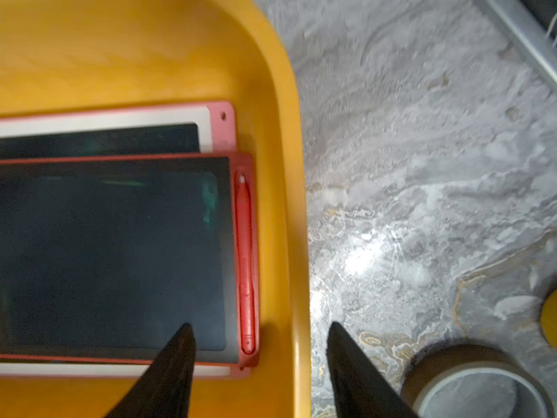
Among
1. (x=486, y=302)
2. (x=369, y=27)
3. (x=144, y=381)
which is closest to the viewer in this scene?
(x=144, y=381)

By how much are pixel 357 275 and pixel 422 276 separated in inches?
1.76

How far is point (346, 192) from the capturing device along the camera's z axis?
16.3cm

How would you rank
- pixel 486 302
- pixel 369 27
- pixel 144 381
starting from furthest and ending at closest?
pixel 486 302 > pixel 369 27 > pixel 144 381

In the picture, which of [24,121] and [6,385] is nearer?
[24,121]

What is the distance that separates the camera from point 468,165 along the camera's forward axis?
0.526 feet

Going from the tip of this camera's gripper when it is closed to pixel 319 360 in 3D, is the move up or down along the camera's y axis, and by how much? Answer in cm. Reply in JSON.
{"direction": "down", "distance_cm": 5.9}

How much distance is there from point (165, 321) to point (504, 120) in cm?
25.9

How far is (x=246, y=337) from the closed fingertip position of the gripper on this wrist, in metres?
0.083

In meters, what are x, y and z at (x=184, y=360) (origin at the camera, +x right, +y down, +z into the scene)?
(-0.030, 0.045, 0.074)

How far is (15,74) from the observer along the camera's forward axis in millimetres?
136

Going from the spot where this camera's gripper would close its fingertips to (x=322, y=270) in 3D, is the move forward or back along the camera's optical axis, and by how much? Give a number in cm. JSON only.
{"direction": "forward", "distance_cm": 7.6}

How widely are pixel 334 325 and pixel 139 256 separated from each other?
0.135m

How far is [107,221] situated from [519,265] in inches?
11.15

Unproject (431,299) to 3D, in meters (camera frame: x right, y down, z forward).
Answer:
(0.108, 0.060, 0.174)

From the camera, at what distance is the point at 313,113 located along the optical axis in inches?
6.13

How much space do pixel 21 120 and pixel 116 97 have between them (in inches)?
2.76

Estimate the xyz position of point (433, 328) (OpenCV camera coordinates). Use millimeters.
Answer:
(111, 80, 177)

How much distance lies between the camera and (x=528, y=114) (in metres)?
0.156

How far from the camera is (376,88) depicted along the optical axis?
0.154 m

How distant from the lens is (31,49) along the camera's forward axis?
0.121m

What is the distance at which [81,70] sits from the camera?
0.139m

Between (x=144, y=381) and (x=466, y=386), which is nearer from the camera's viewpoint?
(x=144, y=381)

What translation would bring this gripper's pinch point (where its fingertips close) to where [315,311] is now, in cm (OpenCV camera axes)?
(3.2, 2.1, 8.1)

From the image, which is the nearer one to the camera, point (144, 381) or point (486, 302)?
point (144, 381)

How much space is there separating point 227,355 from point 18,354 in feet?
0.551

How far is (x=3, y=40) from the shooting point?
112mm
